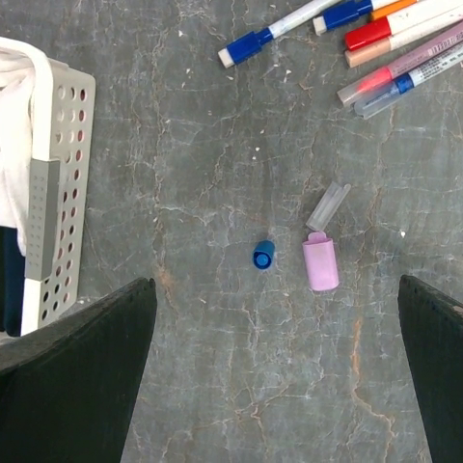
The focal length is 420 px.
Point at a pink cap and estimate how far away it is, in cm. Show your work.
Position in the image: (317, 248)
Edges: (316, 231), (325, 290)
Apparent span = √((325 - 316)² + (290 - 231)²) = 60 px
Real span ≈ 4.7 cm
Depth = focal length × real span / apparent span = 420 × 4.7 / 60 = 32.9 cm
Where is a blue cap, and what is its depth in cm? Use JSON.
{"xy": [263, 251], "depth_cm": 31.2}
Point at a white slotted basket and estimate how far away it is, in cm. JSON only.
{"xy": [65, 86], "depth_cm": 27.2}
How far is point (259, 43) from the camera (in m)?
0.294
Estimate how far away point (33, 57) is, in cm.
23.5
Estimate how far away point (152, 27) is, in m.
0.306
